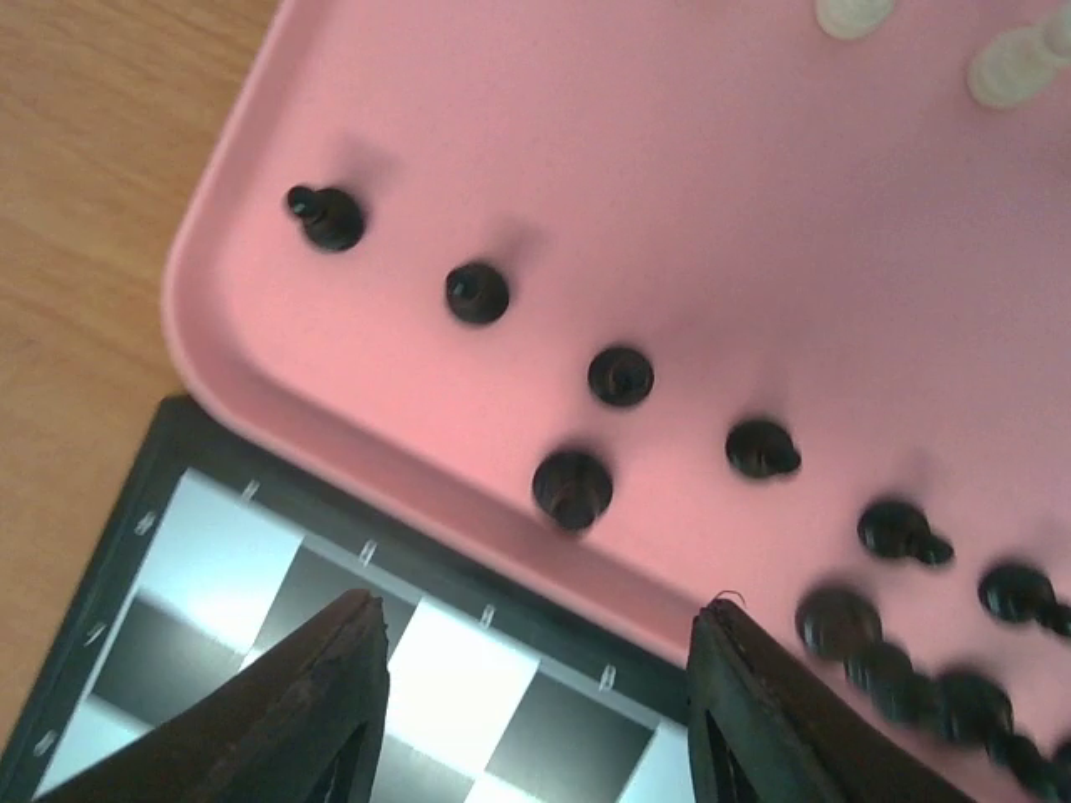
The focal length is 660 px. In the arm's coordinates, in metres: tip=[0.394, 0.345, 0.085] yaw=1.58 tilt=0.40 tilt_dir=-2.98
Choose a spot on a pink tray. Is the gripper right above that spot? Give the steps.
Pink tray: pixel (723, 188)
Where the gripper would land: (563, 525)
Error right in the image ≈ 0.038 m
Error up in the image ≈ 0.082 m
Image right, in the arm's axes = (cos(yaw), sin(yaw)) = (cos(1.58), sin(1.58)) = (-0.009, 1.000)
Image up, in the arm's axes = (-sin(yaw), cos(yaw)) = (-1.000, -0.009)
Move = error right × image right + error up × image up = 0.038 × (-0.009, 1.000) + 0.082 × (-1.000, -0.009) = (-0.082, 0.037) m
New position = tip + move = (0.394, 0.345) + (-0.082, 0.037) = (0.312, 0.382) m
Length of the move = √((-0.082)² + 0.037²) = 0.090 m
Lined up (within 0.02 m)? 0.090 ≥ 0.02, so no
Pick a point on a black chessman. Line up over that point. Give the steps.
Black chessman: pixel (1016, 594)
Where the gripper would land: (563, 525)
Error right in the image ≈ 0.106 m
Error up in the image ≈ -0.013 m
Image right, in the arm's axes = (cos(yaw), sin(yaw)) = (cos(1.58), sin(1.58)) = (-0.009, 1.000)
Image up, in the arm's axes = (-sin(yaw), cos(yaw)) = (-1.000, -0.009)
Move = error right × image right + error up × image up = 0.106 × (-0.009, 1.000) + (-0.013) × (-1.000, -0.009) = (0.012, 0.106) m
New position = tip + move = (0.394, 0.345) + (0.012, 0.106) = (0.406, 0.451) m
Length of the move = √(0.012² + 0.106²) = 0.107 m
Lined up before the move (within 0.02 m)? 0.107 ≥ 0.02, so no
